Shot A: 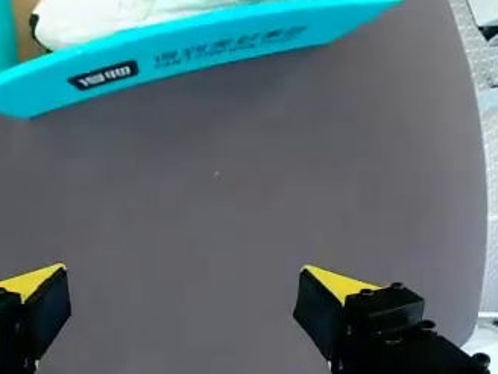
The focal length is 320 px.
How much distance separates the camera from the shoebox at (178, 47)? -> The shoebox at (178, 47) sits about 22 cm away.
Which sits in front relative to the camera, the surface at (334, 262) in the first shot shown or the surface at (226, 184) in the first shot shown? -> Looks like the surface at (226, 184) in the first shot shown.
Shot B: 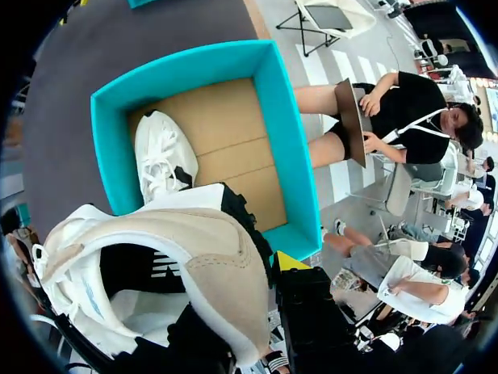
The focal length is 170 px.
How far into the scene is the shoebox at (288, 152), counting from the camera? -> It's 29 cm away.
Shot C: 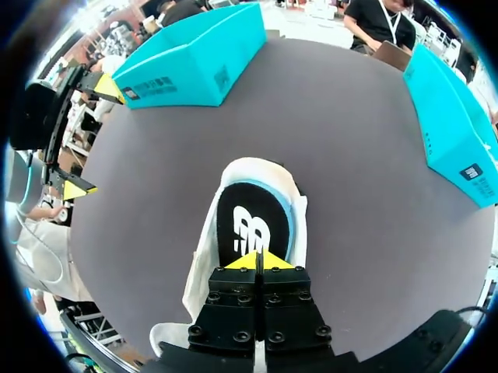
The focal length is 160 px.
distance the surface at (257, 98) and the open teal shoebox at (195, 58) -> Around 13 cm.
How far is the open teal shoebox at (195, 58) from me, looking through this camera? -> 16 cm, roughly.
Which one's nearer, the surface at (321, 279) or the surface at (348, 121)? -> The surface at (321, 279) is closer.
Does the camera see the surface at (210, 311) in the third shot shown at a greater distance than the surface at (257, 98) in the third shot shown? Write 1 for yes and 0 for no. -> 0
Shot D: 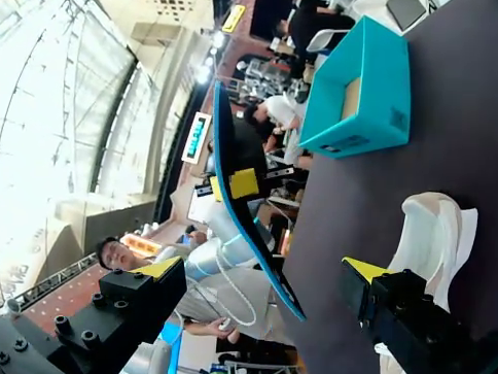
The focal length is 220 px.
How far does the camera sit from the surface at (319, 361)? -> Roughly 41 cm from the viewpoint.
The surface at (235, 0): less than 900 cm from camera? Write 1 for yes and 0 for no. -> 1
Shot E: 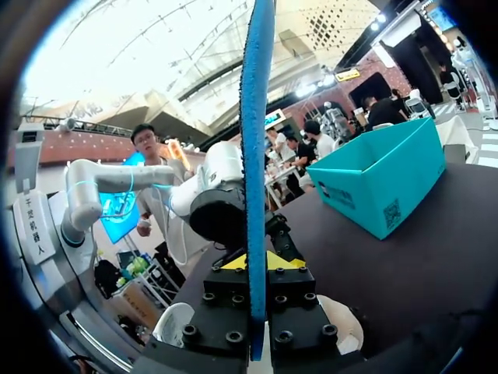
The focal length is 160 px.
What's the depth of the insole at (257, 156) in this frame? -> The camera is 6 cm from the insole at (257, 156).
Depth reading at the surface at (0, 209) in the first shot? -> Roughly 27 cm from the viewpoint.
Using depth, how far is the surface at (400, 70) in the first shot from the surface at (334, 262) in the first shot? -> Somewhere around 27 cm.
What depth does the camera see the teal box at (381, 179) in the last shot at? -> Roughly 21 cm.
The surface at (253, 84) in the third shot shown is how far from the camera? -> The depth is 27 cm.
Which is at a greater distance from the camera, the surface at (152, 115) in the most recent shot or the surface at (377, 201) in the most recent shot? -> The surface at (152, 115) in the most recent shot is the more distant one.
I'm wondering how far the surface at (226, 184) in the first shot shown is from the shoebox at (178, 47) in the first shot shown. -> Roughly 16 cm in a straight line.
